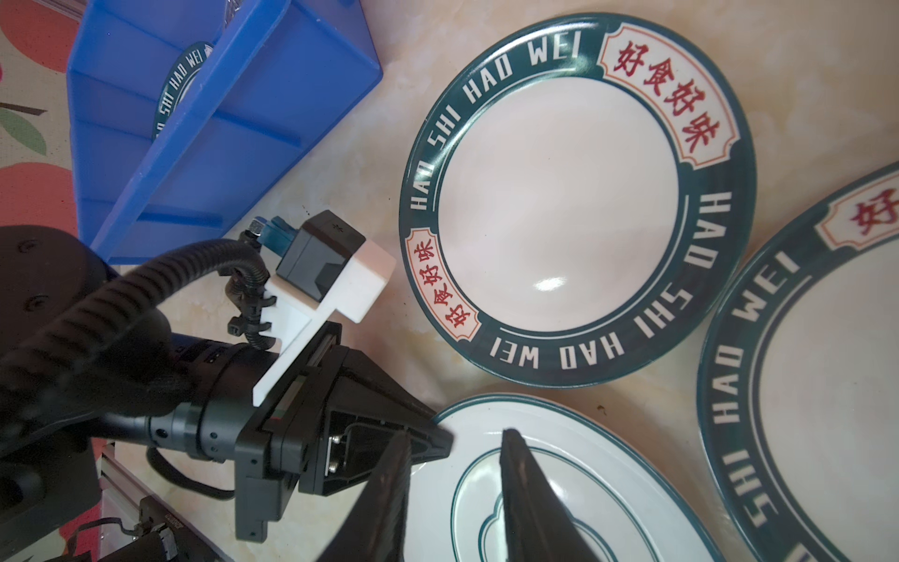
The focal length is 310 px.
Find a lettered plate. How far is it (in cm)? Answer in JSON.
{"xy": [578, 197], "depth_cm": 16.9}
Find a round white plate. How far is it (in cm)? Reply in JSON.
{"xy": [635, 521], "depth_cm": 15.1}
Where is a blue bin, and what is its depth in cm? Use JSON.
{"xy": [291, 65], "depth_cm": 20.7}
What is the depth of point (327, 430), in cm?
16.5
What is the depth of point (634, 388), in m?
0.158
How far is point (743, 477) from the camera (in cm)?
12.6
